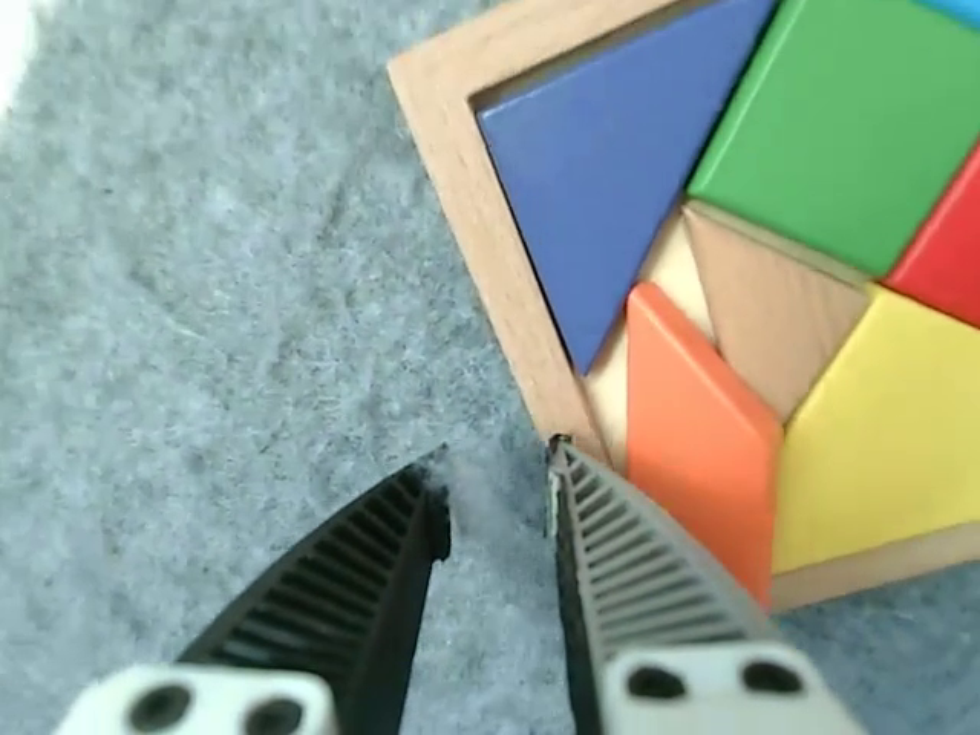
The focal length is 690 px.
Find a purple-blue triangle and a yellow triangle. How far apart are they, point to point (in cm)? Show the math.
Purple-blue triangle: at (613, 138), depth ≈ 10.9 cm
Yellow triangle: at (873, 444), depth ≈ 12.2 cm
Gap across the image ≈ 6.9 cm
Depth gap = 12.2 − 10.9 = 1.3 cm
Distance = √(gap across the image² + depth gap²) = √(6.9² + 1.3²) = 7.0 cm
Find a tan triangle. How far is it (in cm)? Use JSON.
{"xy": [774, 307], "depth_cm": 11.6}
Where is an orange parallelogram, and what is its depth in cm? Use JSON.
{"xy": [697, 437], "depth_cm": 12.1}
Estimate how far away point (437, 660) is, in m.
0.158
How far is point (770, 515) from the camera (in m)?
0.120
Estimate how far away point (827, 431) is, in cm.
12.2
